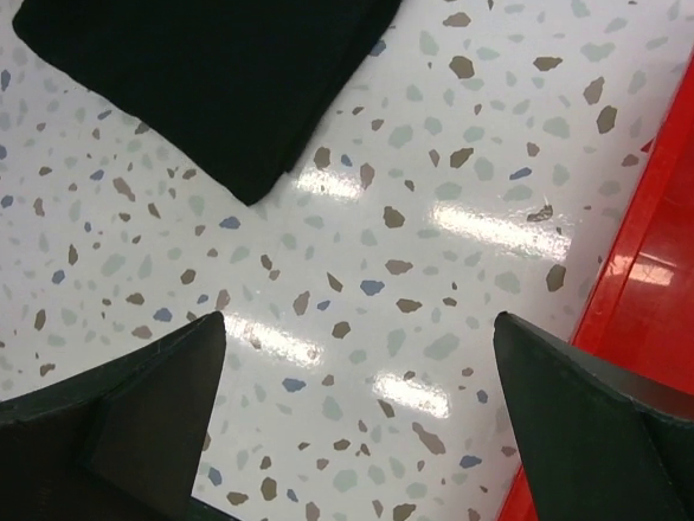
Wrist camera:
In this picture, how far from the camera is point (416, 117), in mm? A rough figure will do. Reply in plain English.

Maybe 364 millimeters.

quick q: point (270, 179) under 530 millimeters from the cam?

yes

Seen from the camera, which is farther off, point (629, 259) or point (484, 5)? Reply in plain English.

It's point (484, 5).

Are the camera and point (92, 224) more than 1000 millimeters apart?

no

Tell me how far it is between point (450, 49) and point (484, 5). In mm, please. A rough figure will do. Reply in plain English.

Estimated: 41 millimeters.

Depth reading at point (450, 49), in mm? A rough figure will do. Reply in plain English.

The camera is 360 millimeters from point (450, 49).

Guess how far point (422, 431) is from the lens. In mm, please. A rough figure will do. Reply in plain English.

Its depth is about 348 millimeters.

